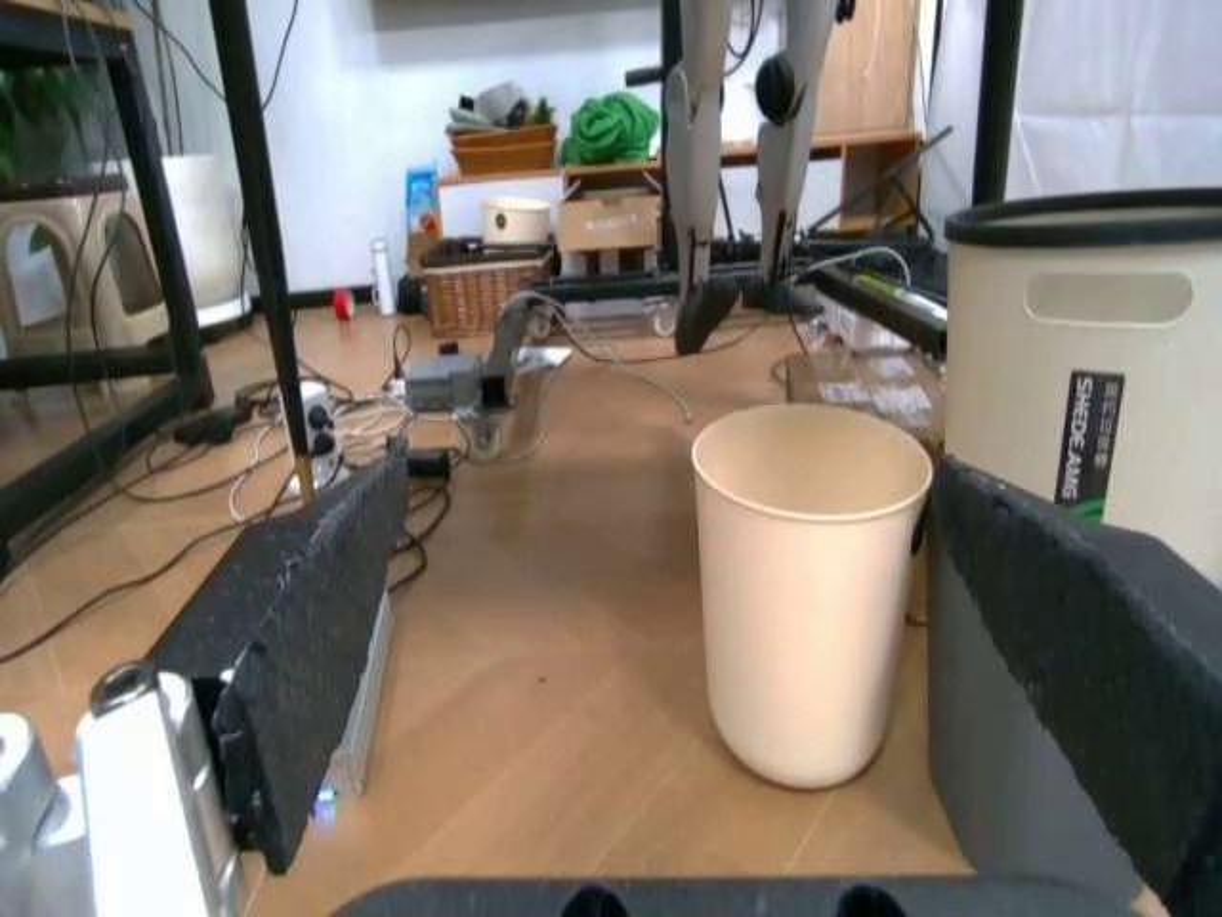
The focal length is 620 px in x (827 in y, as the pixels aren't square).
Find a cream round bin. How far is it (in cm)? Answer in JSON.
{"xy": [808, 488], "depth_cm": 70.2}
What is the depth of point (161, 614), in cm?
94.3
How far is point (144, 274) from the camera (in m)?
1.979
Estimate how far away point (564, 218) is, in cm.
203.0
